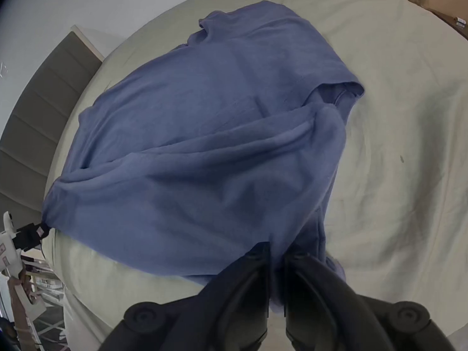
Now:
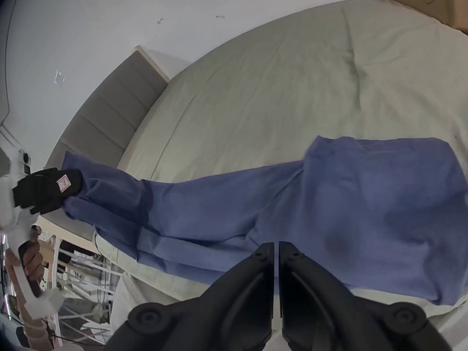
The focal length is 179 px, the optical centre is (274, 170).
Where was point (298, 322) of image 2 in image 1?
on the gripper
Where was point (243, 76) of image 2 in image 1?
[152, 56]
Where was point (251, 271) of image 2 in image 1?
on the gripper
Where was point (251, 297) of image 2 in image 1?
on the gripper
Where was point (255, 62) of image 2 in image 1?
[170, 37]
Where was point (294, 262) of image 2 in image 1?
on the gripper
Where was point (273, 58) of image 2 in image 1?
[188, 32]
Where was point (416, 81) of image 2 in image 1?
[354, 59]
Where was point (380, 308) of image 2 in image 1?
on the gripper
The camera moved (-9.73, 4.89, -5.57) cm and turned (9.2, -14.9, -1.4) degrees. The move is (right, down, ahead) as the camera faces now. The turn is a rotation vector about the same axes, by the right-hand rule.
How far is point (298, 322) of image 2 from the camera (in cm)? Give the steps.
Match in image 1: it moves with the camera, so can't triangulate
Estimated depth ≈ 6.7 cm
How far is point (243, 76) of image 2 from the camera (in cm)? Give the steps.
Match in image 1: (152, 56)
Lens distortion: too large to triangulate
Estimated depth ≈ 45.0 cm
